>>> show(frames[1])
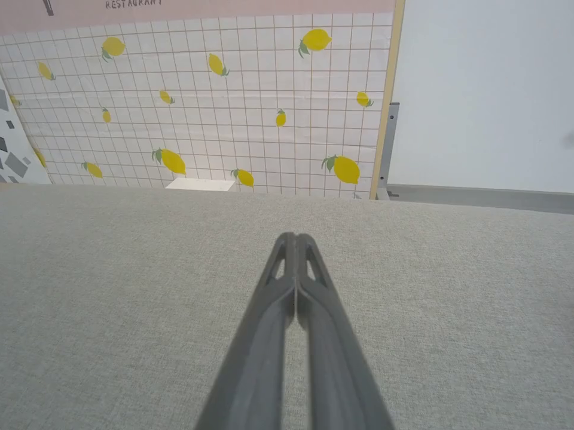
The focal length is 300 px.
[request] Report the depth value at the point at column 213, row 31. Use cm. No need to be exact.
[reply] 79 centimetres
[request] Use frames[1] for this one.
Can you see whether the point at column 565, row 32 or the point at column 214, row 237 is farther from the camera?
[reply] the point at column 565, row 32
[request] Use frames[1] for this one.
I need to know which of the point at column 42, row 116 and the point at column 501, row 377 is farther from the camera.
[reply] the point at column 42, row 116
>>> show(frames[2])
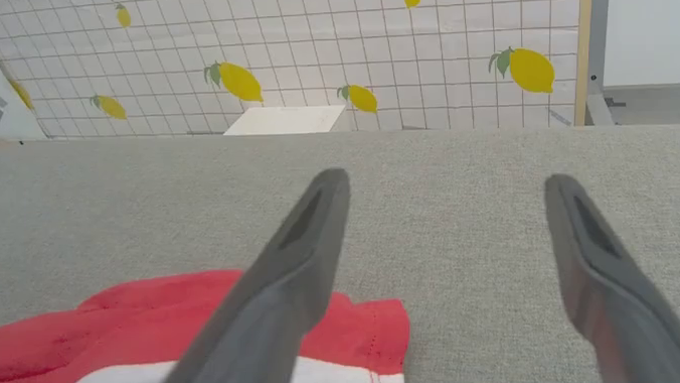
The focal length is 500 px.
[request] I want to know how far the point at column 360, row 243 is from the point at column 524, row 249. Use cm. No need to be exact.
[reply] 10 centimetres
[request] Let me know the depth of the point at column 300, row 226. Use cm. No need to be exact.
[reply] 9 centimetres
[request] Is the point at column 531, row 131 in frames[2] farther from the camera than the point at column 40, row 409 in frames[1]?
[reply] yes
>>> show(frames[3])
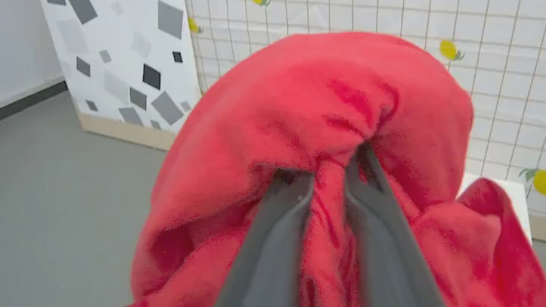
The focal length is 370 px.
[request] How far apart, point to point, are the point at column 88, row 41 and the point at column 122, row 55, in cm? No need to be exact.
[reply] 13 centimetres
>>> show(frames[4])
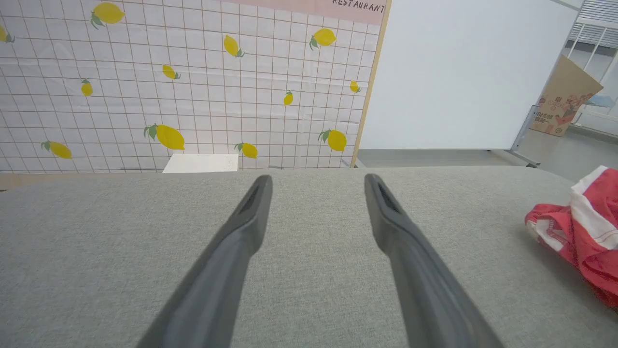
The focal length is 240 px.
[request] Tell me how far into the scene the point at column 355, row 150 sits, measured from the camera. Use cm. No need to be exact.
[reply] 98 centimetres
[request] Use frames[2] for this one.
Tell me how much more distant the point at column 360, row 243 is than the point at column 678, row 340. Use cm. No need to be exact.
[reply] 26 centimetres
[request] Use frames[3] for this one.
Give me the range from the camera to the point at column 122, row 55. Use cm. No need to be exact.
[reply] 109 centimetres
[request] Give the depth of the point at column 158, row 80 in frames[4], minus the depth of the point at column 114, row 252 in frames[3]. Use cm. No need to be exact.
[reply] -22 centimetres
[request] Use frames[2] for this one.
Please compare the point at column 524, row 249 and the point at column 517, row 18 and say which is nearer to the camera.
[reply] the point at column 524, row 249
